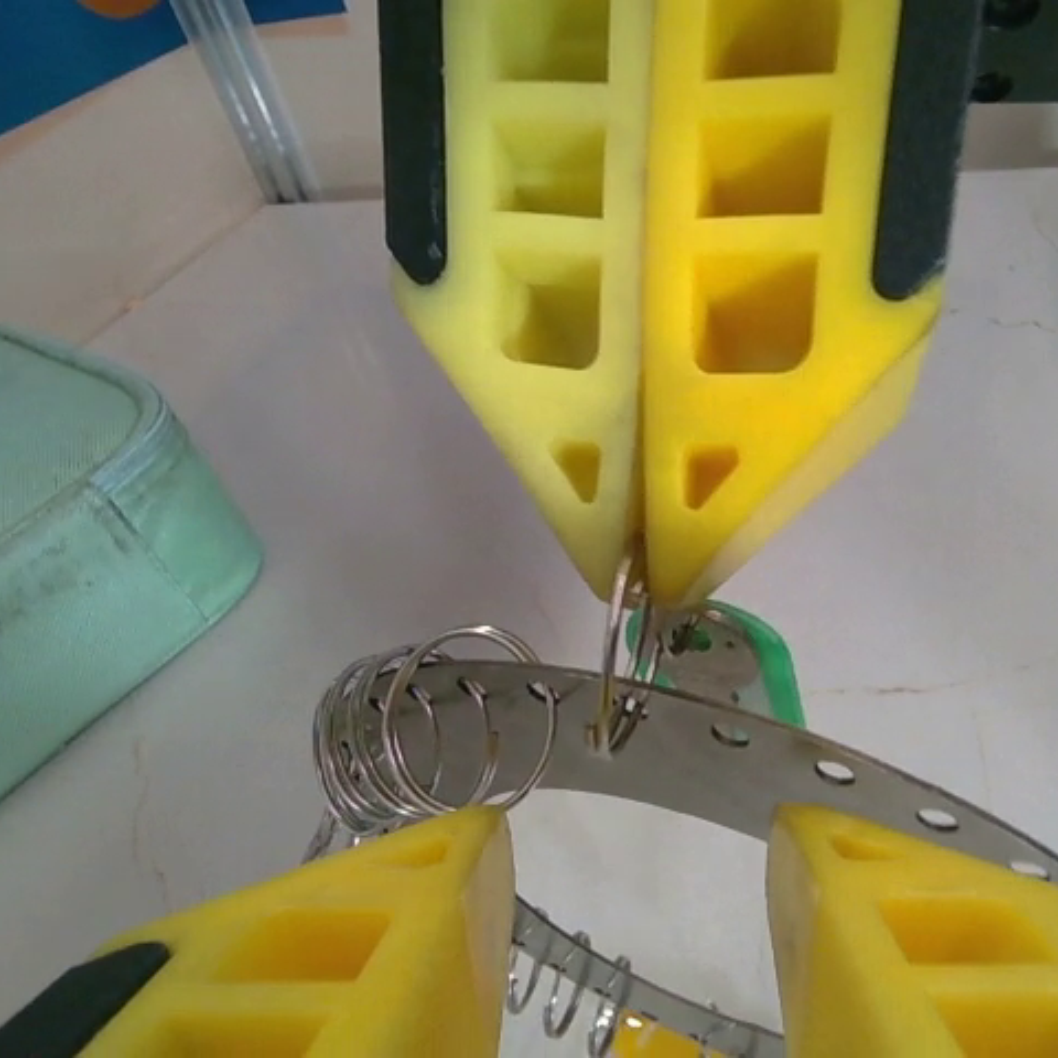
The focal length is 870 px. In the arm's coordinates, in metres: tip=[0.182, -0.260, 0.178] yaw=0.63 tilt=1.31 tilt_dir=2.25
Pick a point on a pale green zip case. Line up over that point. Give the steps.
Pale green zip case: at (82, 541)
Where the gripper would land: below the image
Error right in the image: about -0.224 m
Error up in the image: about 0.189 m
Image right, in the arm's axes = (cos(yaw), sin(yaw)) = (cos(0.63), sin(0.63)) = (0.808, 0.589)
Image up, in the arm's axes = (-sin(yaw), cos(yaw)) = (-0.589, 0.808)
Move = error right * image right + error up * image up = -0.224 * (0.808, 0.589) + 0.189 * (-0.589, 0.808) = (-0.292, 0.021) m
Target = tip + move = (0.182, -0.260) + (-0.292, 0.021) = (-0.110, -0.239) m
Length of the move = sqrt((-0.292)^2 + 0.021^2) = 0.293 m
Lined up already (within 0.02 m)? 0.293 >= 0.02, so no
